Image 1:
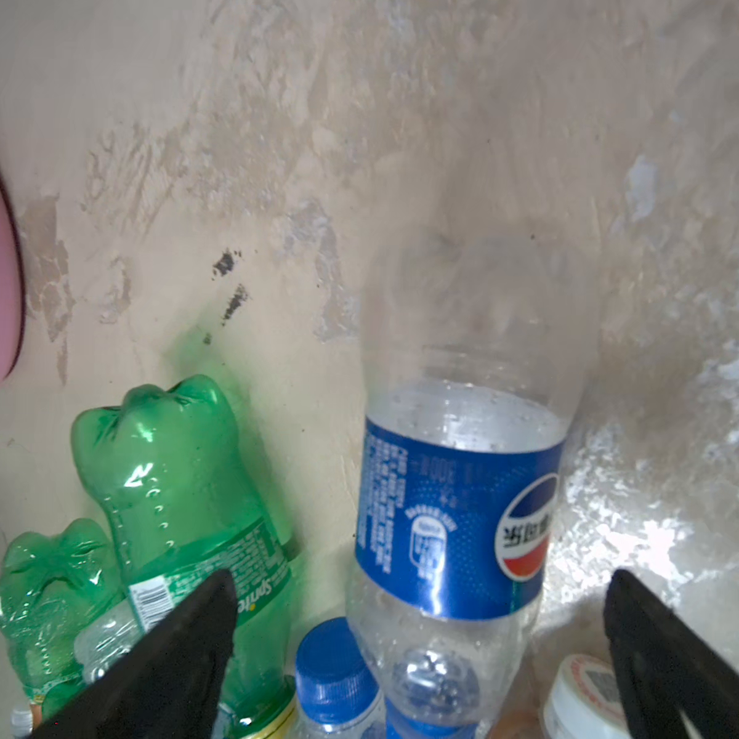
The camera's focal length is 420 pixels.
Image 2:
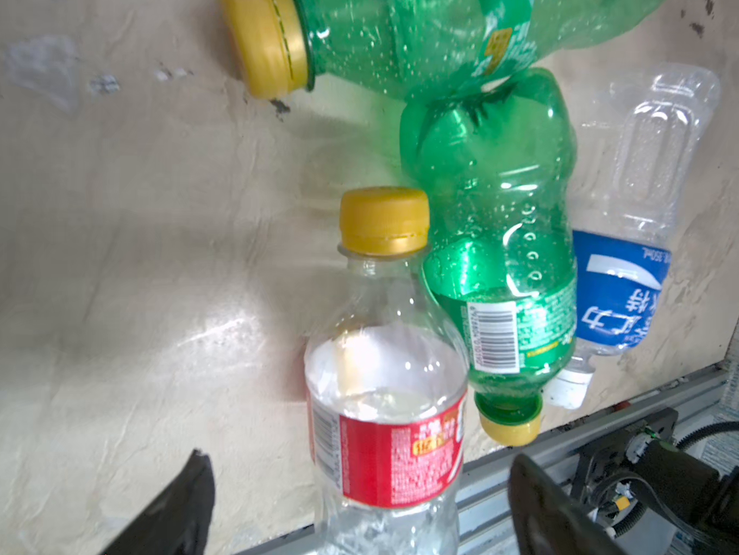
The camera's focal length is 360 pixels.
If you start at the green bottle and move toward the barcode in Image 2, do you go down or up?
down

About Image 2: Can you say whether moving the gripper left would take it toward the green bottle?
no

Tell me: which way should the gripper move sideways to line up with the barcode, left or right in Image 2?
right

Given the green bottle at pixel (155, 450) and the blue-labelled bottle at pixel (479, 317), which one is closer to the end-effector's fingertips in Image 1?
the blue-labelled bottle

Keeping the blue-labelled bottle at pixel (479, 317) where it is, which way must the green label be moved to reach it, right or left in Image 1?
right

